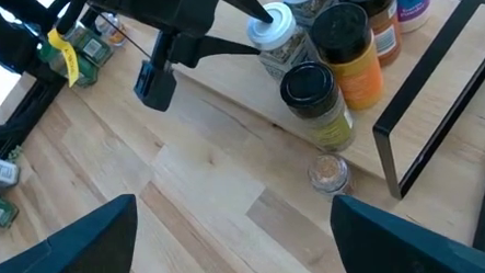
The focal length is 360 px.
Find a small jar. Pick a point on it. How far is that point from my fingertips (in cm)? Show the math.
Where the fingertips would meet: at (236, 208), depth: about 10.9 cm
Small jar: at (311, 95), depth: about 28.3 cm
Forward = object depth - fingertip depth = 28.3 - 10.9 = 17.4 cm
Right of the fingertips: about 7.6 cm
Down from the fingertips: about -6.0 cm
Distance = sqrt(forward^2 + right^2 + down^2) = sqrt(17.4^2 + 7.6^2 + (-6.0)^2) = 19.9 cm
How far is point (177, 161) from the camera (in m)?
0.524
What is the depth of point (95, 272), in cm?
7.5
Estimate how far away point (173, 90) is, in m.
0.299
